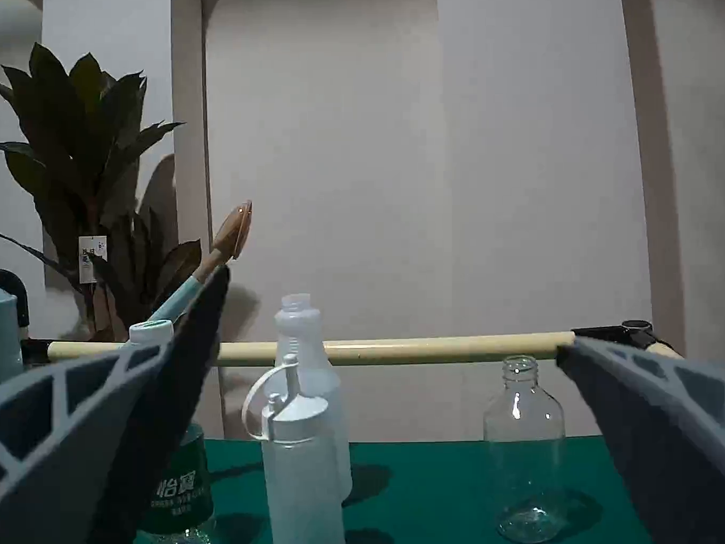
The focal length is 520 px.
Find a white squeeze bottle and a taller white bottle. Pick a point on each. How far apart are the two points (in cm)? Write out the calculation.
White squeeze bottle: pixel (298, 444), depth ≈ 33.8 cm
Taller white bottle: pixel (298, 319), depth ≈ 45.2 cm
Difference across the image ≈ 6.2 cm
Depth difference = 45.2 − 33.8 = 11.4 cm
Straight-line distance = √(difference across the image² + depth difference²) = √(6.2² + 11.4²) = 13.0 cm
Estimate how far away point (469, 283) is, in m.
1.38
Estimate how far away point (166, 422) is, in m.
0.09
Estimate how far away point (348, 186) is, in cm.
162.4
